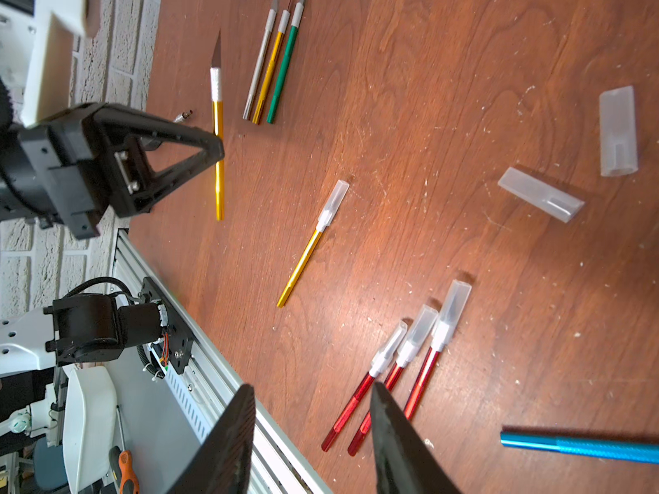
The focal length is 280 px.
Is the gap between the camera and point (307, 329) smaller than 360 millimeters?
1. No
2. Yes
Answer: 2
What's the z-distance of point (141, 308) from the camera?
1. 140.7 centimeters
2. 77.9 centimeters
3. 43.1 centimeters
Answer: 3
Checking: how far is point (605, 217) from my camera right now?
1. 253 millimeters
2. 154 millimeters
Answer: 2
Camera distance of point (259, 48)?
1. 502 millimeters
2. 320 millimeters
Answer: 2
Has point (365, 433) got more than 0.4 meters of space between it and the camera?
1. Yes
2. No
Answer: 2
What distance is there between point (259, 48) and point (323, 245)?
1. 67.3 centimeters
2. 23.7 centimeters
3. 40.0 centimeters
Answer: 2
